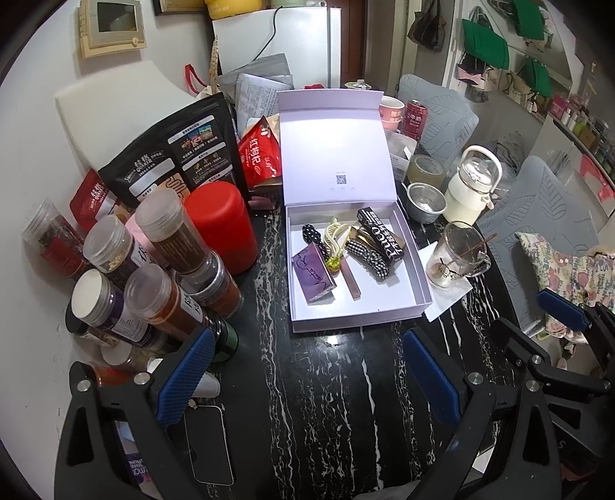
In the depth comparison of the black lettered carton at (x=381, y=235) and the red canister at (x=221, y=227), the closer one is the red canister.
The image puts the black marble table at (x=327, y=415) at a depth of 29.5 centimetres.
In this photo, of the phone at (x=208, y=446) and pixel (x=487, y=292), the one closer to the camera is the phone at (x=208, y=446).
